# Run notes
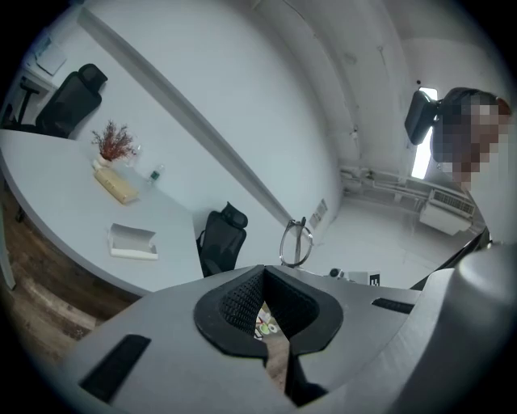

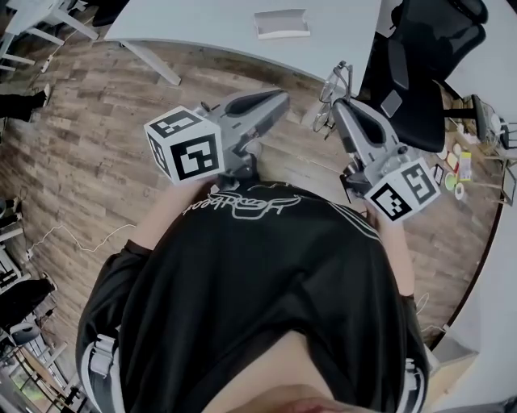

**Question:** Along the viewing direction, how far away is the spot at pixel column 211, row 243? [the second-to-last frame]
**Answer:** 3.1 feet

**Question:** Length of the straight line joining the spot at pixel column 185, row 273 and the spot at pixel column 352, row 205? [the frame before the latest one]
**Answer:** 10.8 feet

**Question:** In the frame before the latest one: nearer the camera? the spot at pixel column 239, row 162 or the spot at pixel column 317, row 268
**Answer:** the spot at pixel column 239, row 162

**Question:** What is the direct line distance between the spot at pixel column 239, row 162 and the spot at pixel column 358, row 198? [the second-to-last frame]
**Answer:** 9.4 feet

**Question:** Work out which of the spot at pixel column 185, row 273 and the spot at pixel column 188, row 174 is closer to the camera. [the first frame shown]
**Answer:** the spot at pixel column 185, row 273

